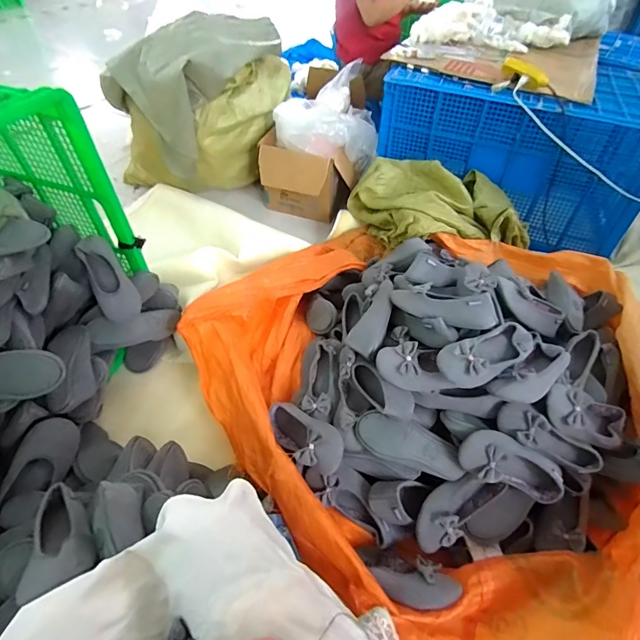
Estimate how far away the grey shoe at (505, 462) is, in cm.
81.5
